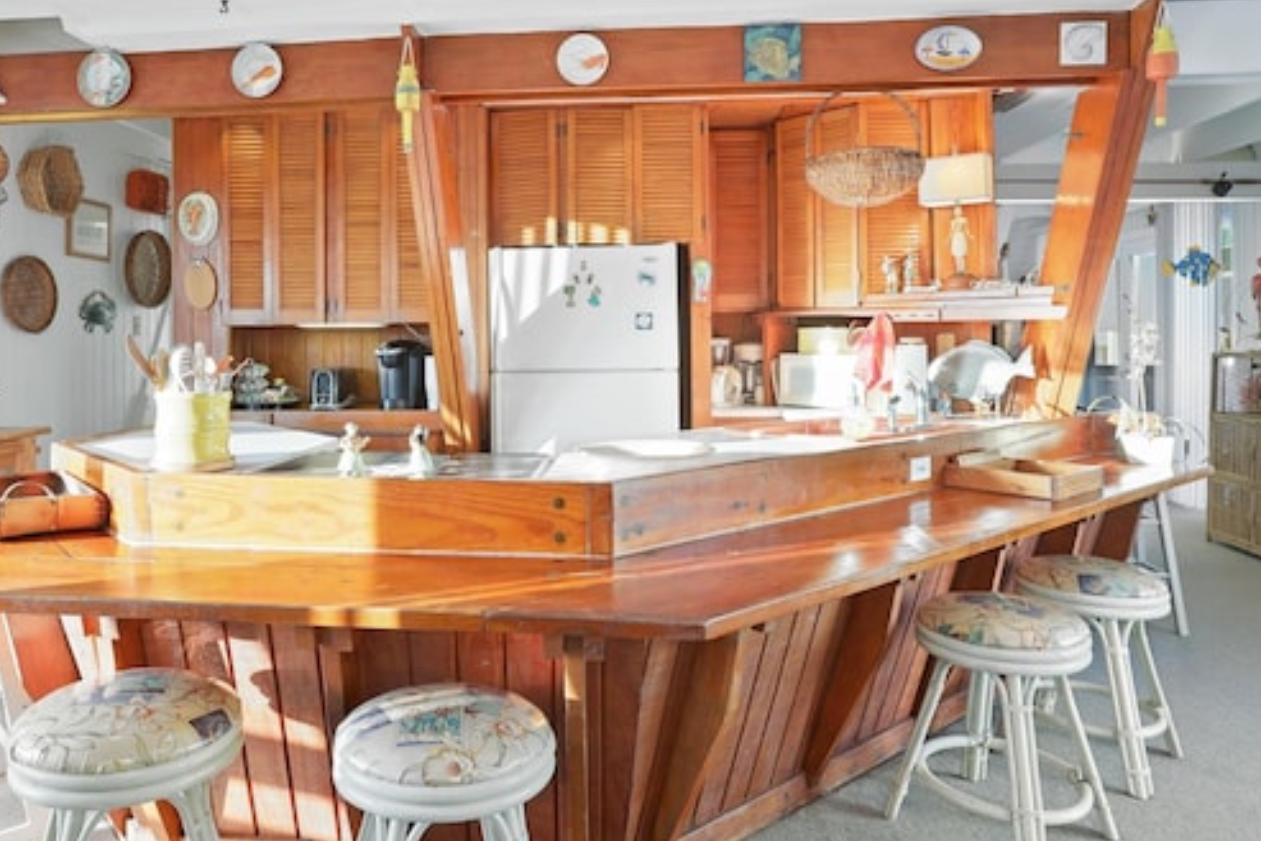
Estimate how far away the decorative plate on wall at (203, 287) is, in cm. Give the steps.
Opposite edges: (201, 258), (201, 311)
Physical size ≈ 27.6 cm
Size in the image = 311 - 258 = 53 px
Focal length ≈ 930 px
Distance from the camera = focal length · physical size / size in the image = 930 · 27.6 / 53 = 484.3 cm
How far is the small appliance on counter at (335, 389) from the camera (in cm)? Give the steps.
Opposite edges: (309, 389), (356, 389)
Physical size ≈ 24.4 cm
Size in the image = 356 - 309 = 47 px
Distance from the camera = focal length · physical size / size in the image = 930 · 24.4 / 47 = 482.8 cm
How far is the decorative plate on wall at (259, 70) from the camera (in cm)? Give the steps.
Opposite edges: (256, 42), (256, 99)
Physical size ≈ 21.9 cm
Size in the image = 99 - 42 = 57 px
Distance from the camera = focal length · physical size / size in the image = 930 · 21.9 / 57 = 357.3 cm
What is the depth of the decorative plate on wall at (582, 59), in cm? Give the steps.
Opposite edges: (554, 59), (610, 59)
Physical size ≈ 21.0 cm
Size in the image = 610 - 554 = 56 px
Distance from the camera = focal length · physical size / size in the image = 930 · 21.0 / 56 = 348.8 cm
